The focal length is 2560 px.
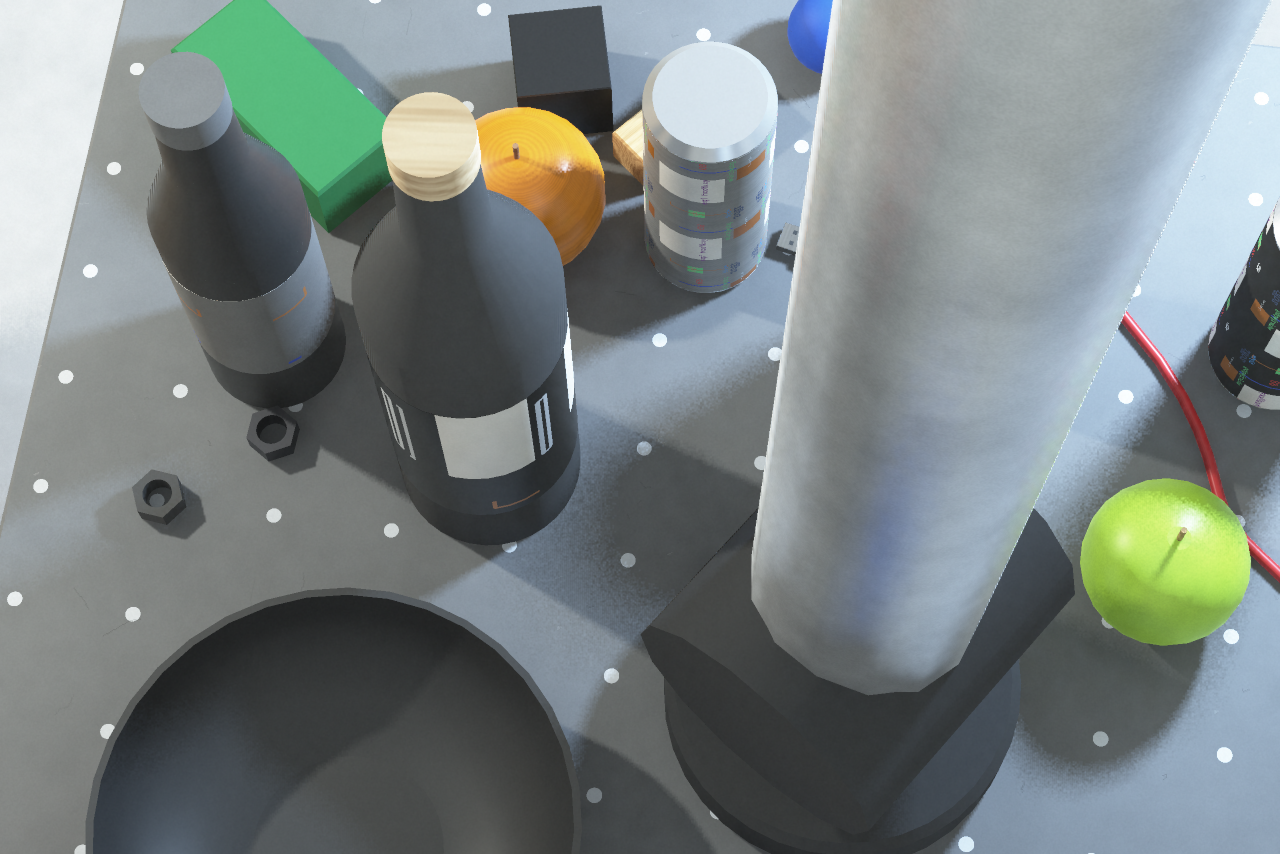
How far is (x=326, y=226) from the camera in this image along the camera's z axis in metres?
1.115

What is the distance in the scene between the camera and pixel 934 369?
0.595 m

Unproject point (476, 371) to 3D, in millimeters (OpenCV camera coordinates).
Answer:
(-57, -19, 895)

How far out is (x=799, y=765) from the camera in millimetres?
907

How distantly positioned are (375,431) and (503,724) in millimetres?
148

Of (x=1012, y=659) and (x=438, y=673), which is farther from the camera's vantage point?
(x=438, y=673)

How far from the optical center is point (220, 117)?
89.2 cm

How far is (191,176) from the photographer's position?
918mm

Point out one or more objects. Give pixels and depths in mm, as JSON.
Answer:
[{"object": "block", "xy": [297, 106], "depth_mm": 1101}, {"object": "can", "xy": [708, 165], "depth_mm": 991}]

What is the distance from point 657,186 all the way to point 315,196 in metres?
0.157

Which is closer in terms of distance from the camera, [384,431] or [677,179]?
[677,179]

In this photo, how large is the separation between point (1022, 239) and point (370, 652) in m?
0.561

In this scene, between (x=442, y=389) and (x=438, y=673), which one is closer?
(x=442, y=389)

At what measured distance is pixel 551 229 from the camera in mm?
1064

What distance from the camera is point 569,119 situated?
1124 mm

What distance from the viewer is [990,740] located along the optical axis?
1.004 m

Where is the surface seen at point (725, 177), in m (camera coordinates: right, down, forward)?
(0.034, -0.098, 1.002)

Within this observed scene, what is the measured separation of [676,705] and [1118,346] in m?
0.256
